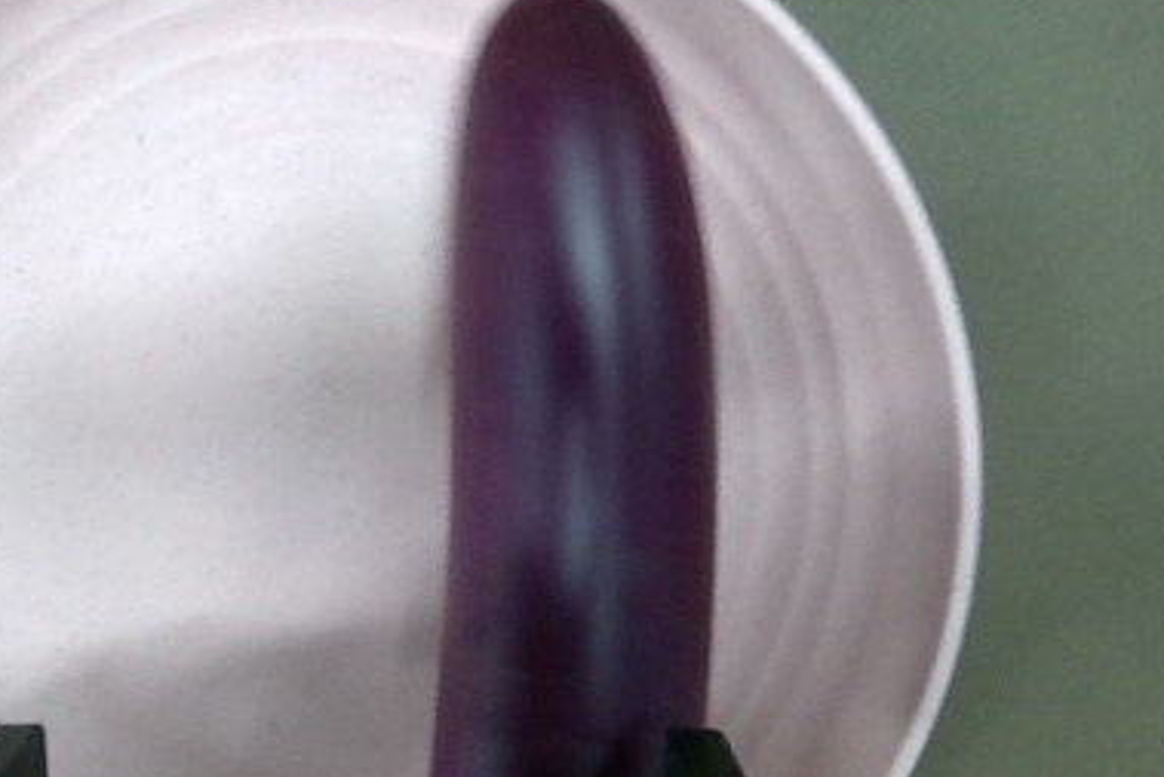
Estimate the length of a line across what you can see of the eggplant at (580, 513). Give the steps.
Physical span ≈ 3.5 cm
Edge pixels: (453, 506), (713, 521)
Span in the image = √((713 - 453)² + (521 - 506)²) = 260 px
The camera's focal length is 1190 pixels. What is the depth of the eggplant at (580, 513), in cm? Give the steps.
Distance from the camera = focal length · physical span / span in the image = 1190 · 3.5 / 260 = 16.0 cm
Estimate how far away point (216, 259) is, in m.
0.20
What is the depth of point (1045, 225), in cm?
20.2
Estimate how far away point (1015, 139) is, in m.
0.20
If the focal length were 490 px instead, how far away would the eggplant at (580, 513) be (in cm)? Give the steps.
Distance from the camera = focal length · physical span / span in the image = 490 · 3.5 / 260 = 6.6 cm
